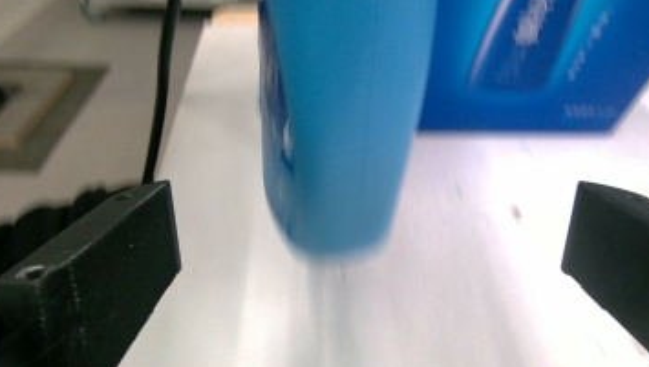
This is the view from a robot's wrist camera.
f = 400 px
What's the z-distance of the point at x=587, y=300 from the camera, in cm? 23.5 centimetres
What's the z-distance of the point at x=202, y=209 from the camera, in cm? 27.0 centimetres
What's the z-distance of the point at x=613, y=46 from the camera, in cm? 28.3 centimetres
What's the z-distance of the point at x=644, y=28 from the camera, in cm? 27.4 centimetres
